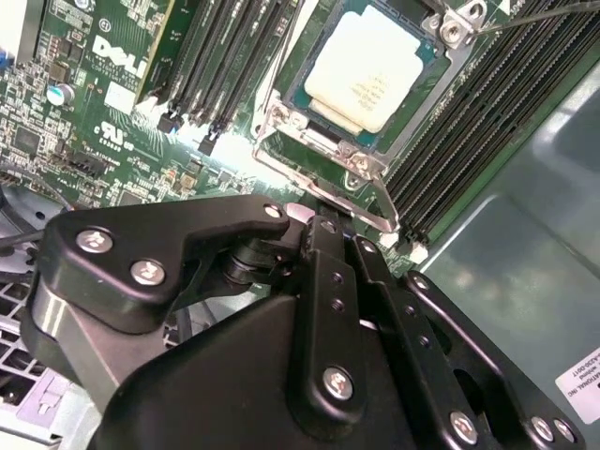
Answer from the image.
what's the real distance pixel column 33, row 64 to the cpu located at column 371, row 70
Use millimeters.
roughly 159 millimeters

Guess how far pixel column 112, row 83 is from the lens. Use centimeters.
roughly 17.8 centimeters

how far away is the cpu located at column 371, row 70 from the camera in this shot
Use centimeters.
roughly 16.6 centimeters

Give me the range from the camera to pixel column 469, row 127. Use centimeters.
roughly 18.4 centimeters

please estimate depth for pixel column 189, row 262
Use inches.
roughly 3.8 inches

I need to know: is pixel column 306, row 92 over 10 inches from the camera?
no

